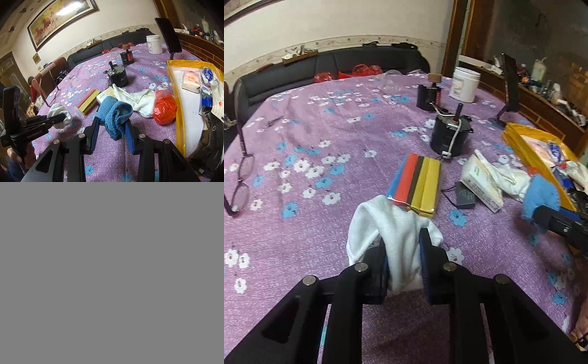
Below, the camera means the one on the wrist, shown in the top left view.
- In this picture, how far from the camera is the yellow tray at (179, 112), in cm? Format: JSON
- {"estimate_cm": 10.8}
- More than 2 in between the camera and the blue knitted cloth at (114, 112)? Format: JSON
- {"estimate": true}
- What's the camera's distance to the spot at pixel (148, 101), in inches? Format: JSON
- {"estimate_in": 6.3}
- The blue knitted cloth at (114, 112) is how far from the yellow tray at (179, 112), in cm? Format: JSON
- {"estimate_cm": 11.0}
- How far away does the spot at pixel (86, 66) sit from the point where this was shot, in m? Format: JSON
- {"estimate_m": 0.598}
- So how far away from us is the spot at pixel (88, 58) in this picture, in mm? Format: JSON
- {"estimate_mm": 1444}
